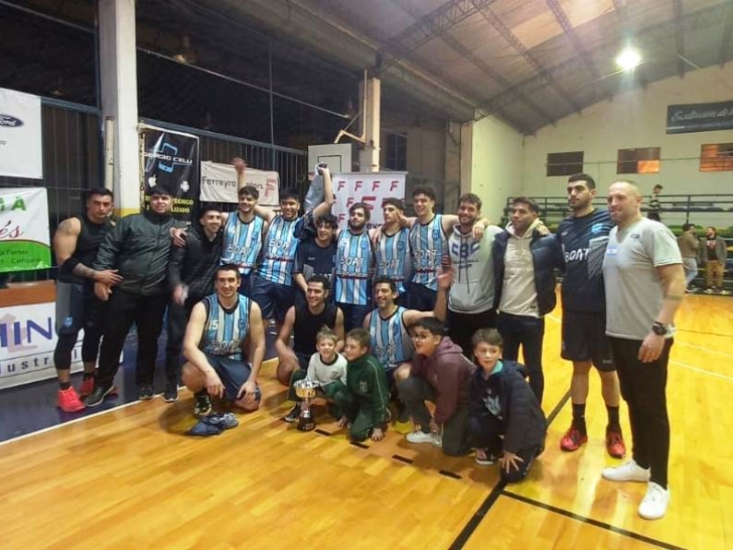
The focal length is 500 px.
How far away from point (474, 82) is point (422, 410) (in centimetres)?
1019

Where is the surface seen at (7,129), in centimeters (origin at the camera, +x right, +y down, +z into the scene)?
(-306, -124, 428)

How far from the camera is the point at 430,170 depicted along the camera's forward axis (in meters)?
13.8

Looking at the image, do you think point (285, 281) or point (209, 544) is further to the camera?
point (285, 281)

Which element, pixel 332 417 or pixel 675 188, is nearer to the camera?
pixel 332 417

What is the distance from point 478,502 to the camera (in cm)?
250

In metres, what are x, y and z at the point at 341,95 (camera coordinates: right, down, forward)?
(-0.54, -3.89, 10.89)

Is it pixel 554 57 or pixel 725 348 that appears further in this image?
pixel 554 57

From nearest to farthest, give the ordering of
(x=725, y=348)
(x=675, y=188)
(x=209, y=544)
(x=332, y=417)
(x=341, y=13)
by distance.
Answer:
(x=209, y=544) → (x=332, y=417) → (x=725, y=348) → (x=341, y=13) → (x=675, y=188)

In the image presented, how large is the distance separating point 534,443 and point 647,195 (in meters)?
15.0

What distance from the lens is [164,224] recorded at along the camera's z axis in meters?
3.79

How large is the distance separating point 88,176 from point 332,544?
6.80 m

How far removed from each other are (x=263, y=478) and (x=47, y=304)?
283 centimetres

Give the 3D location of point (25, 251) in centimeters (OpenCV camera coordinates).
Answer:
(-298, -21, 439)

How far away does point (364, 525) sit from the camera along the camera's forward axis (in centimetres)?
230

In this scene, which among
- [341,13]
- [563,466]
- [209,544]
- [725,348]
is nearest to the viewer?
[209,544]

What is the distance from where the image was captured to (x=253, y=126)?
11346mm

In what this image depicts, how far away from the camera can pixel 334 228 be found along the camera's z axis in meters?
4.19

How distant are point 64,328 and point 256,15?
4432 millimetres

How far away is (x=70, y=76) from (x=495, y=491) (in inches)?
371

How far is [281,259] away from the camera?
14.1 feet

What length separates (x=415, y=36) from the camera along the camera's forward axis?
887 centimetres

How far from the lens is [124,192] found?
16.9 feet
